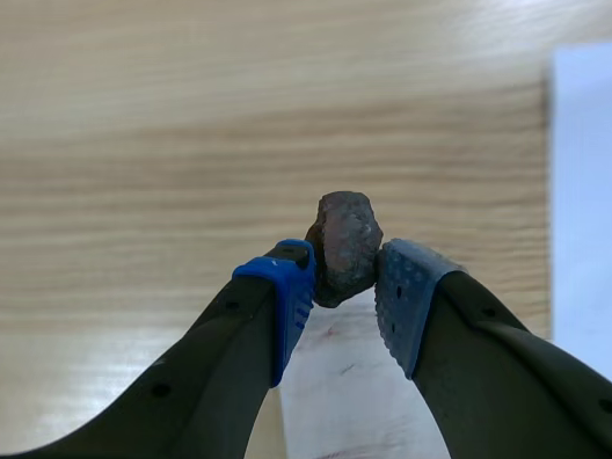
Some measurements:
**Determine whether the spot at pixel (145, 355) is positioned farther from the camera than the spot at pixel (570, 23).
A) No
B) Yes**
B) Yes

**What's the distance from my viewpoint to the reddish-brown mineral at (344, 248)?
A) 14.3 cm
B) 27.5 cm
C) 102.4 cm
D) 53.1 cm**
A) 14.3 cm

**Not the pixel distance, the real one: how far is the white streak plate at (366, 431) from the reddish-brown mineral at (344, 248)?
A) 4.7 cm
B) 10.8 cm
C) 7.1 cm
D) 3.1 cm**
C) 7.1 cm

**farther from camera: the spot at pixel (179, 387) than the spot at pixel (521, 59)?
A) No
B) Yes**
A) No

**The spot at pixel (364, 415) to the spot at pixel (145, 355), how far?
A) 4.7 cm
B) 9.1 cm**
B) 9.1 cm

